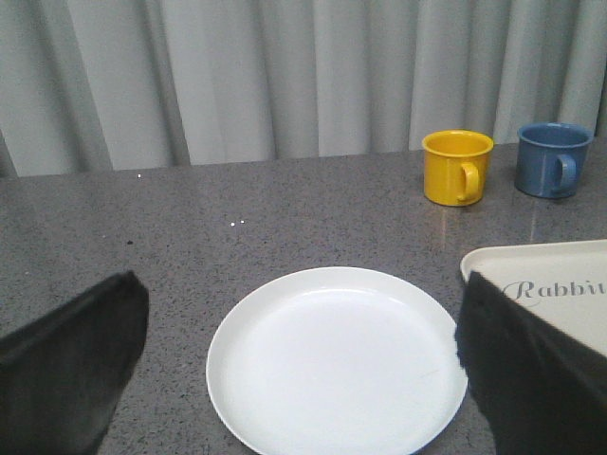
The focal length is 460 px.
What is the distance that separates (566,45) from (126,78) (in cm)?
62.0

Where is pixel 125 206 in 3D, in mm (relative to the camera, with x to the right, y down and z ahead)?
(-235, 0, 616)

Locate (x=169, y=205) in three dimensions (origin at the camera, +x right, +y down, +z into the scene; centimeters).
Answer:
(-17.7, -0.2, 60.9)

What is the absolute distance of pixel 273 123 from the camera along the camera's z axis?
70.9 cm

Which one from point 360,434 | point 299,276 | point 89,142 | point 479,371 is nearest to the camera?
point 479,371

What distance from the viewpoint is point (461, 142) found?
0.569 m

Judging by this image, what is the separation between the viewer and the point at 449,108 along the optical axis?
2.264 feet

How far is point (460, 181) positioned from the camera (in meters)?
0.526

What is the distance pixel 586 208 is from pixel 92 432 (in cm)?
56.5

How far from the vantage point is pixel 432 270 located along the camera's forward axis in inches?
17.62

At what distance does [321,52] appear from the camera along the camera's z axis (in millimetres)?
642

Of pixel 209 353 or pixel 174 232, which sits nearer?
pixel 209 353

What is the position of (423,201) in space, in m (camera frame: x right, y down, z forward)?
(0.144, -0.006, 0.565)

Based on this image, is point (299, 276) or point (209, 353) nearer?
point (209, 353)

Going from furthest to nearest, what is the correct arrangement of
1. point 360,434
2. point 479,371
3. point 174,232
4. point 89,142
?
point 89,142, point 174,232, point 360,434, point 479,371

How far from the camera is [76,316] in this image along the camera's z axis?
77mm

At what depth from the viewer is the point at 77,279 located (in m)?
0.478

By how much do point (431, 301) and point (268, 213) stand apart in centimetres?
24.9

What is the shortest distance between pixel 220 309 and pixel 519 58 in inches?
20.72

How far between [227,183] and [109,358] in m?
0.576

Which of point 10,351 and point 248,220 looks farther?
point 248,220

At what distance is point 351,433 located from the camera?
30.5cm

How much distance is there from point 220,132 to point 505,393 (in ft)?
2.135
